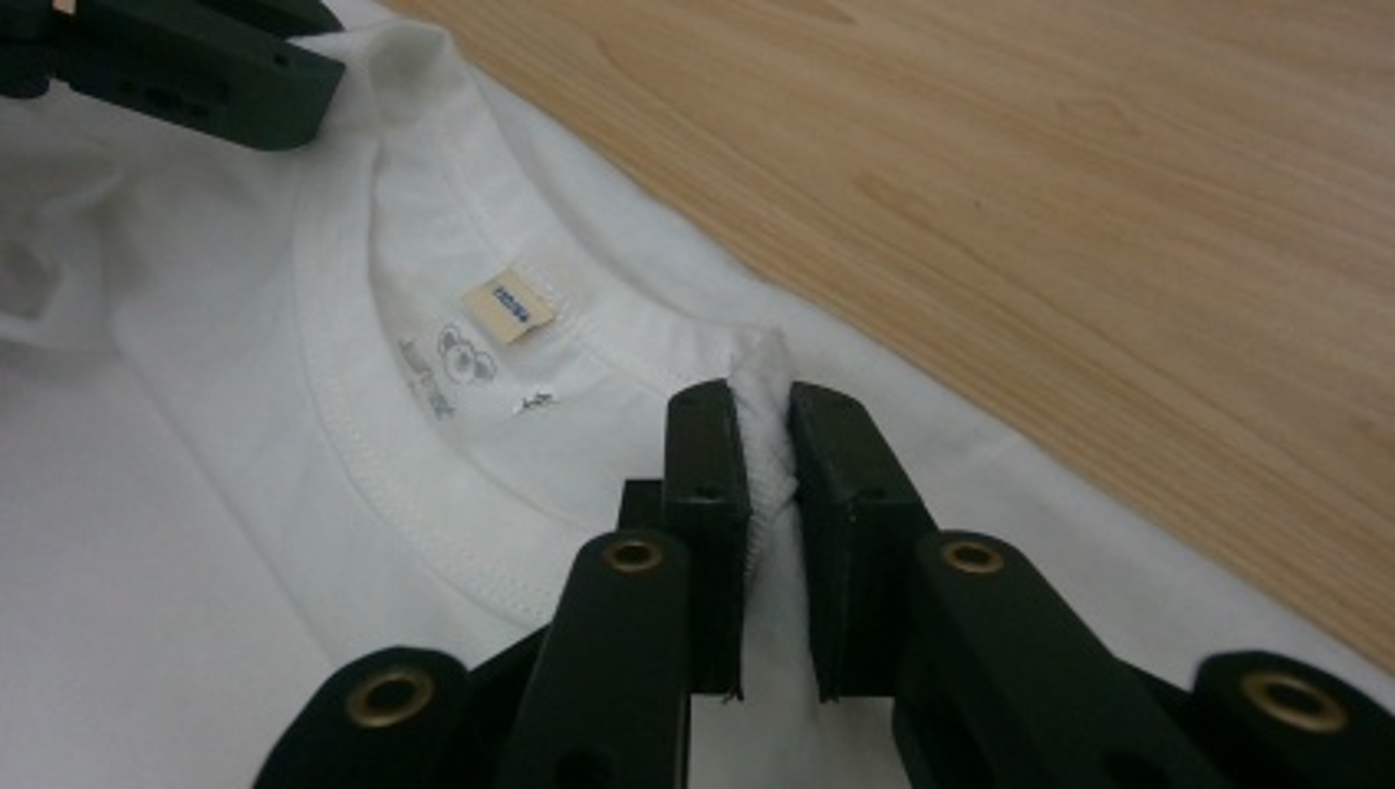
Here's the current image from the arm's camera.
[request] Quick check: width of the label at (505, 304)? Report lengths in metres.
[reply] Around 0.012 m, I'd say.
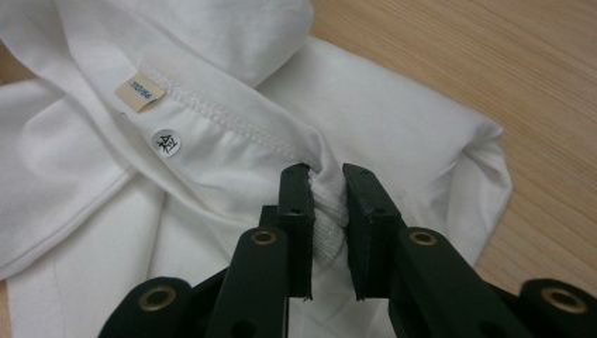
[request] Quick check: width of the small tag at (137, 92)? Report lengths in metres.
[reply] Around 0.010 m, I'd say.
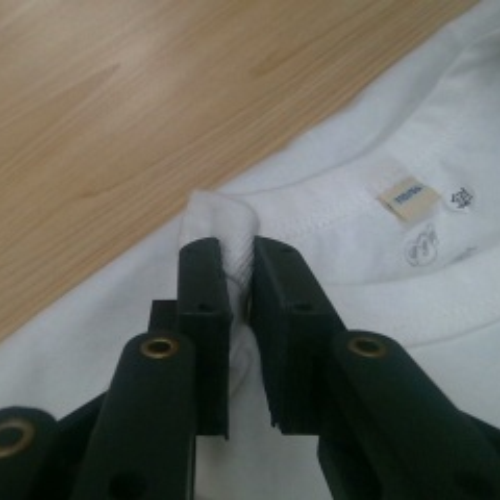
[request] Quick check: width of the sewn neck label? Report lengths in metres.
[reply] Around 0.012 m, I'd say.
